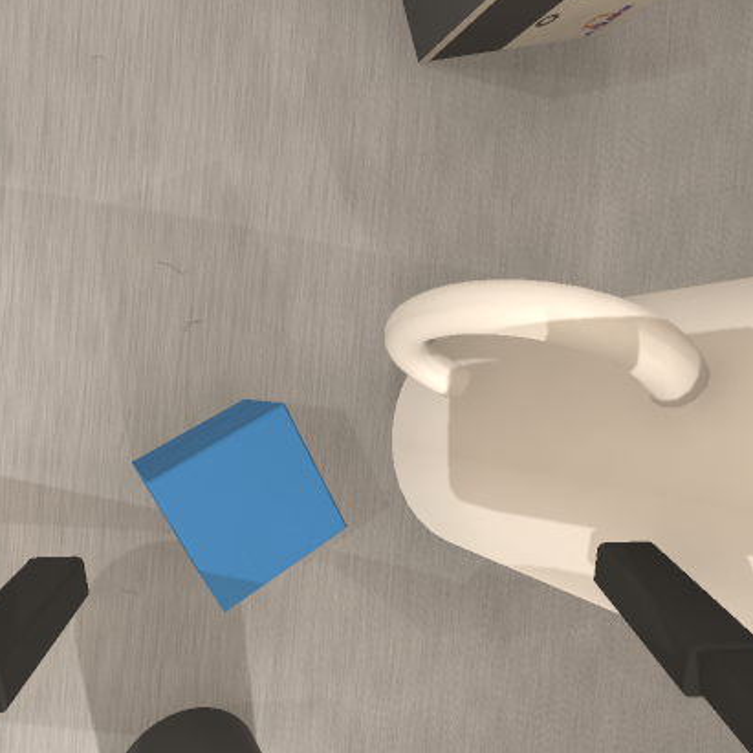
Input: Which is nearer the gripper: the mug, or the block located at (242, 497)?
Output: The nearer one: the block.
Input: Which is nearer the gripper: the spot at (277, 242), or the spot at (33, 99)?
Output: The nearer one: the spot at (277, 242).
